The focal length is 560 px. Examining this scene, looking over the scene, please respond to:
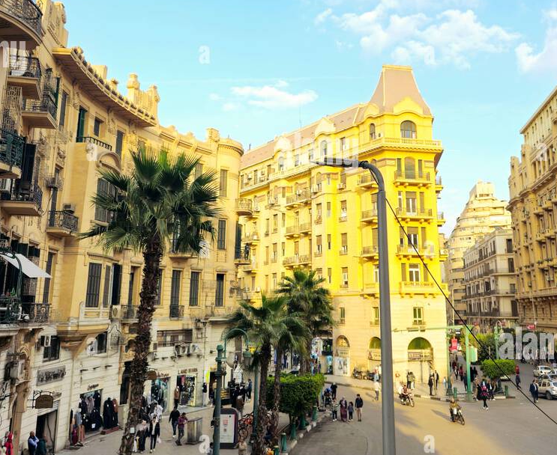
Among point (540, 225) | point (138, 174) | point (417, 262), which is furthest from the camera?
point (540, 225)

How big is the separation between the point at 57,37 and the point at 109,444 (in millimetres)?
19341

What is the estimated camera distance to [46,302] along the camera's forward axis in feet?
83.5

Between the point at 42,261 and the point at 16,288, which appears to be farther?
the point at 42,261

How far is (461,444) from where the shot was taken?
27.0 m

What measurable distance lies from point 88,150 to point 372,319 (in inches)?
1328

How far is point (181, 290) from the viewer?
38.3 metres

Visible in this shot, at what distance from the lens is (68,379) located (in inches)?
1075

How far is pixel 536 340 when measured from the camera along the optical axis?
2651 inches

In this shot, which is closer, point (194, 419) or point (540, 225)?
point (194, 419)

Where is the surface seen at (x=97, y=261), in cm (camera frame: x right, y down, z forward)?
(-912, 166, 2925)

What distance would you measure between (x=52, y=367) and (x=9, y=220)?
27.0ft

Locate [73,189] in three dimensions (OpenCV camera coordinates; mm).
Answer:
(-9779, -1876, 27597)

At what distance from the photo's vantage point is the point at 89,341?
29.5 metres

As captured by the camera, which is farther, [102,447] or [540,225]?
[540,225]

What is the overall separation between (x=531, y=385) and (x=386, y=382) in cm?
3759

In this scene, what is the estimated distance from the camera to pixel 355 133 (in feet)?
188

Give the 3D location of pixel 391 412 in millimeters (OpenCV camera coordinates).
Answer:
(1723, 2785, 8559)

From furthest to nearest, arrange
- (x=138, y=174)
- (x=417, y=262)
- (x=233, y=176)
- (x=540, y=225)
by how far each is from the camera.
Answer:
(x=540, y=225)
(x=417, y=262)
(x=233, y=176)
(x=138, y=174)

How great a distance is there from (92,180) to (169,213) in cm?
1099

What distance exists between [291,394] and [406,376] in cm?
2430

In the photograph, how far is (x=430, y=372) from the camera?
50.7 m

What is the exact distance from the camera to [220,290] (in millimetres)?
42738
